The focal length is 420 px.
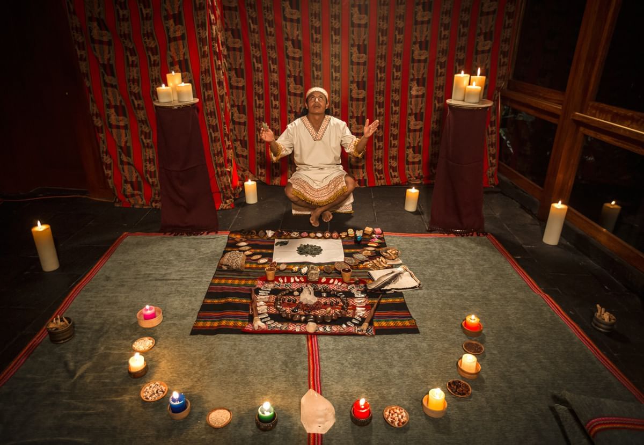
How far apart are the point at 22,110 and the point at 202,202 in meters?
2.07

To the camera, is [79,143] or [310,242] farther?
[79,143]

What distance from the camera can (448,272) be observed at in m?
2.97

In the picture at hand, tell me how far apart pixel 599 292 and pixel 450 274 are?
94cm

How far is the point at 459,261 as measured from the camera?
122 inches

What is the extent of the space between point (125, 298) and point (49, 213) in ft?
5.61

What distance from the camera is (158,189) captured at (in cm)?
398

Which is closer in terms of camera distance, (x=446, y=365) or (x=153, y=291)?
(x=446, y=365)

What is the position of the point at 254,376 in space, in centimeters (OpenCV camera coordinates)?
(-33, 76, 210)

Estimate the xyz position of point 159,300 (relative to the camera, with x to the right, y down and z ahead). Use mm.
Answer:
(-1014, 489, 2650)

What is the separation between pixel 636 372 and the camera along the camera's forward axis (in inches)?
85.0

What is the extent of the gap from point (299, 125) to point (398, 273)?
168 centimetres

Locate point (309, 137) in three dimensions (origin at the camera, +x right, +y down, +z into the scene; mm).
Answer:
(-112, -754, 3775)

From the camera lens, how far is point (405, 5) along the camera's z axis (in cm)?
393

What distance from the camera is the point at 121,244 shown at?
329 centimetres

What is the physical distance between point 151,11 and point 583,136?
3.54 metres

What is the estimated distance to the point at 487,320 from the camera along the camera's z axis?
2.51 metres

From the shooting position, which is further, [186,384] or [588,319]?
[588,319]

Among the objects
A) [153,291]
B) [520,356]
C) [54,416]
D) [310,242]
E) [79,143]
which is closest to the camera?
[54,416]

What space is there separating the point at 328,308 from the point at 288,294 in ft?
0.96

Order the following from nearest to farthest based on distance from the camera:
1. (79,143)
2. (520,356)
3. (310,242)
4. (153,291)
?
(520,356) < (153,291) < (310,242) < (79,143)

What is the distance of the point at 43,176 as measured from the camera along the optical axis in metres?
4.22

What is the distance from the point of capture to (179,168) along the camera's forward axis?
3285 millimetres
